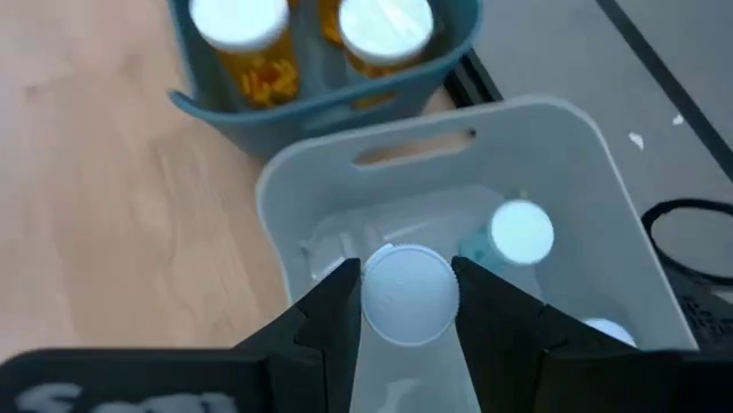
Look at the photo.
distance from the pale round cap near (411,294) to the white bin near (573,150)? Report lengths in mm.
104 mm.
How far apart are the surface at (154,51) and the surface at (337,181) in real space, point to point? Report lengths in mm.
172 mm.
Determine the distance from the surface at (275,51) to the surface at (136,294). Report lengths in mm.
150 mm.
How far back from the lens is the white bin near (573,150)? Report lengths in mm.
156 mm.
